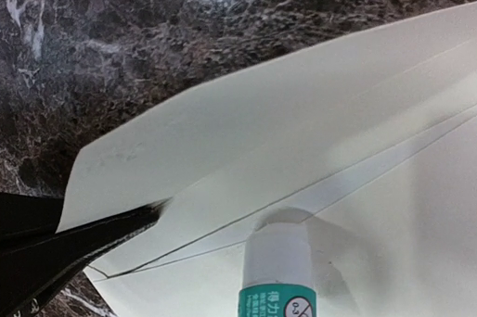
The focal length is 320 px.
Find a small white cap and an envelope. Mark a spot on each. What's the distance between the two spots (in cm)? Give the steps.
Small white cap: pixel (277, 258), depth ≈ 8.8 cm
Envelope: pixel (418, 139), depth ≈ 8.6 cm
Gap across the image ≈ 5.3 cm
Depth gap = 8.8 - 8.6 = 0.2 cm
Straight-line distance = √(gap across the image² + depth gap²) = √(5.3² + 0.2²) = 5.3 cm
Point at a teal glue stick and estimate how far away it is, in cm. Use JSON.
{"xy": [277, 297], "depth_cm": 8.1}
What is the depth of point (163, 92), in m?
0.097
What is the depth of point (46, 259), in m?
0.072
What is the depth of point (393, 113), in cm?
8.5
